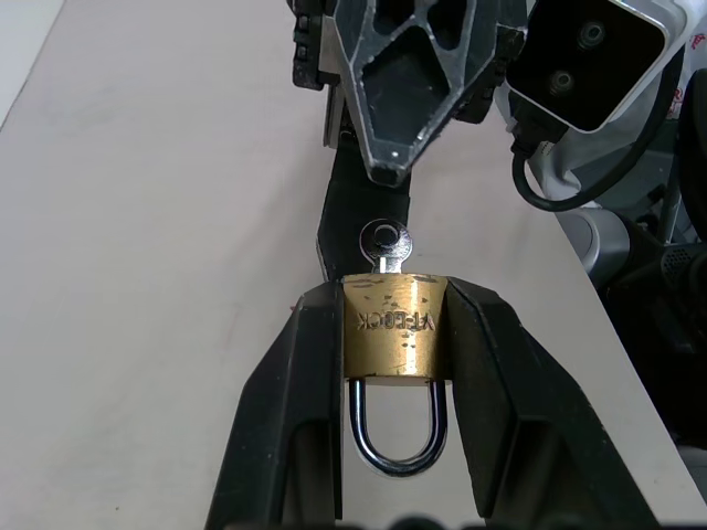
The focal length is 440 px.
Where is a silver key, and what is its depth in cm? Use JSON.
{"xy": [386, 242], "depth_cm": 11.3}
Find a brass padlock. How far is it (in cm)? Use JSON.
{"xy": [397, 325], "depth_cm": 9.1}
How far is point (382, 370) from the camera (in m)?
0.088
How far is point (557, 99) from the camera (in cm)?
14.4
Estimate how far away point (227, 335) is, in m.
0.221
